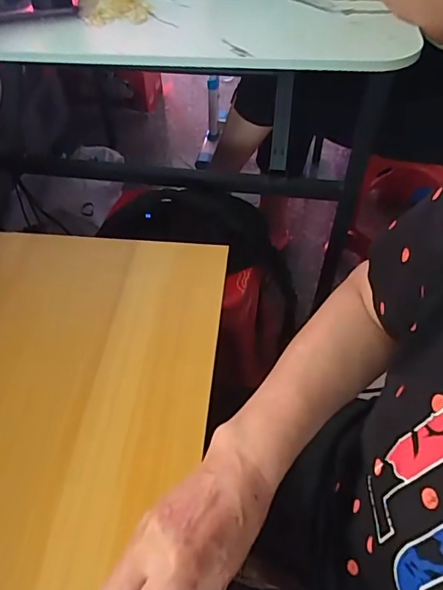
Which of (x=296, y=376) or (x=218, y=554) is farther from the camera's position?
(x=296, y=376)

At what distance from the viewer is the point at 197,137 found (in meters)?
1.676

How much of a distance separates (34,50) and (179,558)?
0.601 metres

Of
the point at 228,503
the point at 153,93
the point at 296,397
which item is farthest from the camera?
the point at 153,93

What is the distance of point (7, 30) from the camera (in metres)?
0.590

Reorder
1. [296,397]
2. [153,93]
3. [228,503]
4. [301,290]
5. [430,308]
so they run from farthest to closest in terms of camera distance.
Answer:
[153,93], [301,290], [296,397], [228,503], [430,308]

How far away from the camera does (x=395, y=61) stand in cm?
53.8

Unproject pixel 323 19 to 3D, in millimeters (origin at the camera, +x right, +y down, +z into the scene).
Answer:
(146, -396, 620)

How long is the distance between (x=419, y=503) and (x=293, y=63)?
1.573 ft

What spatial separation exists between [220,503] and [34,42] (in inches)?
23.67

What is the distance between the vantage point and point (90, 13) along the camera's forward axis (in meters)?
0.610

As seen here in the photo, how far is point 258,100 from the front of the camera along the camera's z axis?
0.869 meters

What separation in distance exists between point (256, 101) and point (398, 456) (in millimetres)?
761

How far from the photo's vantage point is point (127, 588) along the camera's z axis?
290mm

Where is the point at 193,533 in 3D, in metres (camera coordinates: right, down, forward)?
(-0.018, 0.141, 0.293)

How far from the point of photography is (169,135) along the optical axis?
161.9 centimetres

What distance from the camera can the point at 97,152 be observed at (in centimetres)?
131.9

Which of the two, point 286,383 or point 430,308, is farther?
point 286,383

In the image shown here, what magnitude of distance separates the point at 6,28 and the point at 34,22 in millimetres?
40

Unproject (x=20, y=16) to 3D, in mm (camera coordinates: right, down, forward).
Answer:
(-290, -403, 600)

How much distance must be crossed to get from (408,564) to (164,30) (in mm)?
657

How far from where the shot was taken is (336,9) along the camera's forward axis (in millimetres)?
638

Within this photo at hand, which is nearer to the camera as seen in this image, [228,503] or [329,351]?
[228,503]
